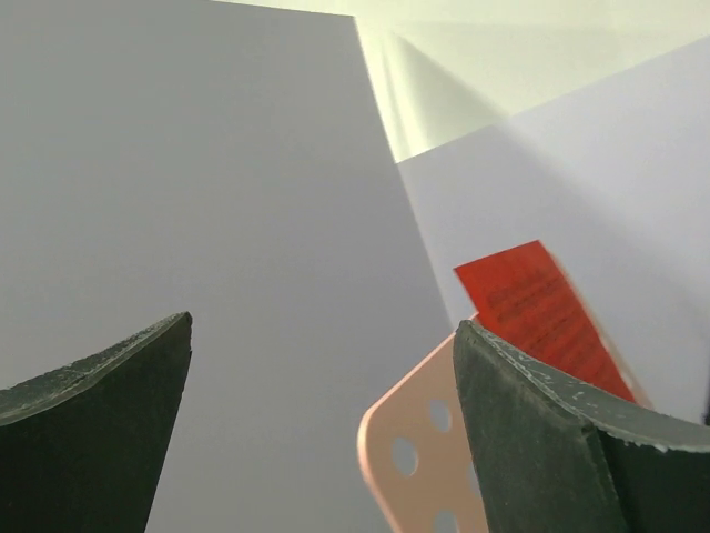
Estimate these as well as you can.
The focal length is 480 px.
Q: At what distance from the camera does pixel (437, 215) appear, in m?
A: Around 1.05 meters.
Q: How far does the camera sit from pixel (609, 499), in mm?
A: I'd estimate 64 millimeters.
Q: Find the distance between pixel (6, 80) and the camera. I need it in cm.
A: The depth is 62 centimeters.
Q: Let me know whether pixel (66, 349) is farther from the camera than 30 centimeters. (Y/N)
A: Y
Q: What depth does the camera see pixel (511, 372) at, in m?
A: Close to 0.10 meters.
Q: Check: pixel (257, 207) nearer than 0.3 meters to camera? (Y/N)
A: N
